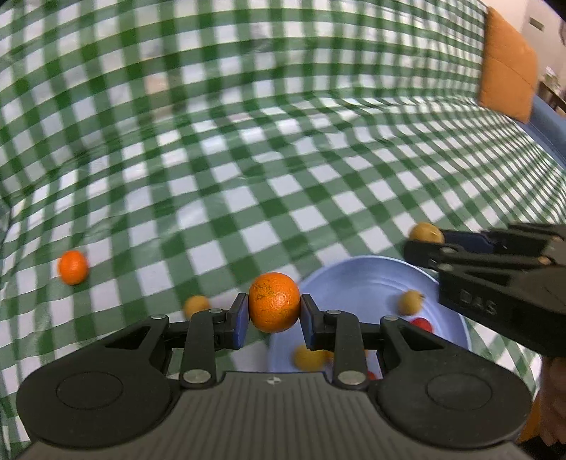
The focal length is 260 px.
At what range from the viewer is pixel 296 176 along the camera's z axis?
1.135 ft

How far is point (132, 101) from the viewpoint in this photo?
330 mm

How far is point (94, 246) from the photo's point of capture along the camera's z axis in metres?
0.262

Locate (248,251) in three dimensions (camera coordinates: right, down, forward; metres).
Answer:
(-0.030, 0.017, 0.278)

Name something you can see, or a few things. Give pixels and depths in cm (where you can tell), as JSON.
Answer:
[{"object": "orange cushion", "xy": [506, 67]}, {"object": "pale blue plate", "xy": [368, 282], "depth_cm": 25.8}, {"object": "small yellow fruit", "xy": [196, 306]}]

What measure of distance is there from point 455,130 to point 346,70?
0.309m

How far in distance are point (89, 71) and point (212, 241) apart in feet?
1.070

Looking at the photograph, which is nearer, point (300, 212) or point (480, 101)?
point (300, 212)

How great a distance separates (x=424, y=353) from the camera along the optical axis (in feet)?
0.210

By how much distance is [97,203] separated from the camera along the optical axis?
0.987ft

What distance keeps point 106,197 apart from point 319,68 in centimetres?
44.2

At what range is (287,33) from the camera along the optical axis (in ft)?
1.196

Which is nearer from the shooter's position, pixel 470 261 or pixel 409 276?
pixel 470 261

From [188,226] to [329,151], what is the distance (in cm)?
23.5

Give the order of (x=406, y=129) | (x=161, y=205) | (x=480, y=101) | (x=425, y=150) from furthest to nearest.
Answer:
(x=480, y=101)
(x=406, y=129)
(x=425, y=150)
(x=161, y=205)

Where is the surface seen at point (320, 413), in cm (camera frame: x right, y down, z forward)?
(1.0, 3.9, 4.8)

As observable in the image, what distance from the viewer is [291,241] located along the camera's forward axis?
0.943ft

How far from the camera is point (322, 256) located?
0.280 m
